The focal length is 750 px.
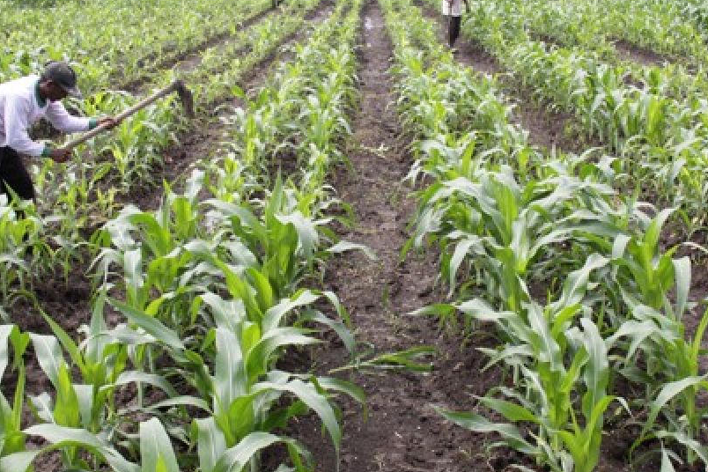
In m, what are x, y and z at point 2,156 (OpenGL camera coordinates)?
(-2.41, 0.54, -5.25)

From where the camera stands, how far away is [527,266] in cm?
391

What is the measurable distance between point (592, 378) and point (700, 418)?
0.61 m

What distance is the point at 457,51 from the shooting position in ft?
44.9

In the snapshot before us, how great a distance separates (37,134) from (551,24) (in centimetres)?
962

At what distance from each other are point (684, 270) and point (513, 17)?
11.5 metres

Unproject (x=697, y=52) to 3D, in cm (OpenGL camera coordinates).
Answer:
(521, 278, -1145)

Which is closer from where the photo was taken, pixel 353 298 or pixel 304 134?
pixel 353 298

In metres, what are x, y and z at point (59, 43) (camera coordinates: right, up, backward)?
(-4.50, 2.93, -11.78)

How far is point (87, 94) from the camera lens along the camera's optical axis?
30.7 ft

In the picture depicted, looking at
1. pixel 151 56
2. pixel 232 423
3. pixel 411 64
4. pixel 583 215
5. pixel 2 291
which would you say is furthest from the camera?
pixel 151 56

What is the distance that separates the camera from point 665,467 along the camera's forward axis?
1780mm

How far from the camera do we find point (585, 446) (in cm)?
246

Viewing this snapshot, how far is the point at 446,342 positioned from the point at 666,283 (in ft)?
4.11

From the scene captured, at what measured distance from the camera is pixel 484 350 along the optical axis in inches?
127

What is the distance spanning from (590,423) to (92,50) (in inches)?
447

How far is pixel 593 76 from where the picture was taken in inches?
296

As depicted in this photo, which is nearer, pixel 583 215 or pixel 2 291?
pixel 583 215

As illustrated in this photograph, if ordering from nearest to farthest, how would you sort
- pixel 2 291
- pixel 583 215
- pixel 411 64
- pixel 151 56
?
pixel 583 215
pixel 2 291
pixel 411 64
pixel 151 56

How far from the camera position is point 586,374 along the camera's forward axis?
2628 millimetres

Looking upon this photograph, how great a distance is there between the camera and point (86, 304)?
468cm

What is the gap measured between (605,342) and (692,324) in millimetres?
1802

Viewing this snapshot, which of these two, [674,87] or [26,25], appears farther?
[26,25]
